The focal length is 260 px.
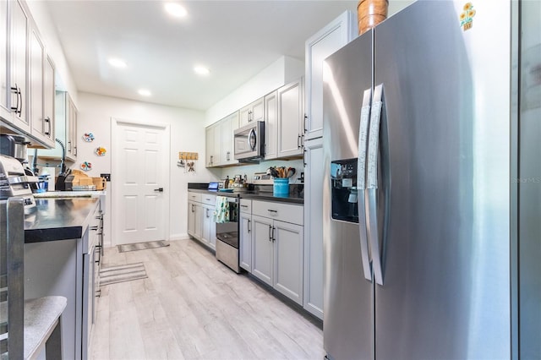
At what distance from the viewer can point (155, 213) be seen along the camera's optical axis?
183 inches

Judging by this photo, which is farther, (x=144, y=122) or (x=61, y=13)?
(x=144, y=122)

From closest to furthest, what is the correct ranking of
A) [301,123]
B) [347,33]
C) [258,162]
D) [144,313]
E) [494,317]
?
[494,317], [347,33], [144,313], [301,123], [258,162]

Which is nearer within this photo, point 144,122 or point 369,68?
point 369,68

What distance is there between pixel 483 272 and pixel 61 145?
12.5ft

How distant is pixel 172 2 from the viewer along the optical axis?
2.06 m

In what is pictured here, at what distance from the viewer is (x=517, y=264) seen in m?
0.79

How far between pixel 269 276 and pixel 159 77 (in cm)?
292

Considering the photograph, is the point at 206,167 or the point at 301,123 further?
the point at 206,167

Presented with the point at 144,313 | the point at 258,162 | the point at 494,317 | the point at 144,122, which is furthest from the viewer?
the point at 144,122

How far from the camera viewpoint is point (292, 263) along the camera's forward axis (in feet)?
7.14

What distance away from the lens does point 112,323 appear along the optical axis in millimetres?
1971

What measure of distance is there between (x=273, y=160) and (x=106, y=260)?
8.58 feet

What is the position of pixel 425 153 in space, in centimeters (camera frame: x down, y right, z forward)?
(-10, 58, 97)

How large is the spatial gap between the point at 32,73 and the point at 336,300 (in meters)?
2.40

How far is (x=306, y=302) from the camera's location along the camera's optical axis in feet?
6.58

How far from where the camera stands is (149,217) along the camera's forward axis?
4.60m

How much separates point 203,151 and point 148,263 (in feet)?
7.79

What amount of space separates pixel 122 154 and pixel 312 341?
4.15 metres

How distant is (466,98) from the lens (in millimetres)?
869

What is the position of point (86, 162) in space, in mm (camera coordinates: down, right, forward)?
(-272, -2886, 4078)

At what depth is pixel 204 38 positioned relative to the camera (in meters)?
2.57

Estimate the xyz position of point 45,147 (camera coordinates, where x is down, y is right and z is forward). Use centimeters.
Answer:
(-29, -202, 232)
